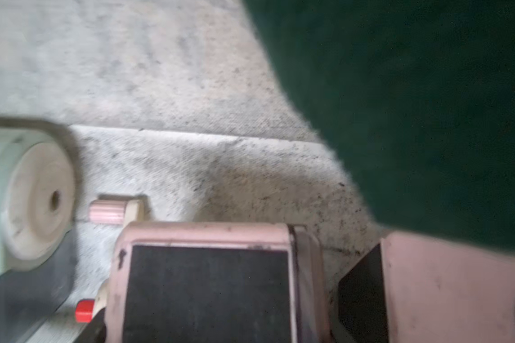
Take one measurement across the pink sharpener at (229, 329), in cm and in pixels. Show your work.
Real span ≈ 5.2 cm
Edges: (104, 329), (329, 329)
Span in pixels = 329 − 104 = 225 px
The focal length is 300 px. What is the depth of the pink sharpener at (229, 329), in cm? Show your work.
Depth = focal length × real span / span in pixels = 300 × 5.2 / 225 = 6.9 cm
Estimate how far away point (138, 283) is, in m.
0.07
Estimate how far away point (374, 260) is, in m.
0.11
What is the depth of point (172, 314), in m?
0.07
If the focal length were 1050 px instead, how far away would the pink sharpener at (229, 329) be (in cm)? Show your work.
Depth = focal length × real span / span in pixels = 1050 × 5.2 / 225 = 24.3 cm
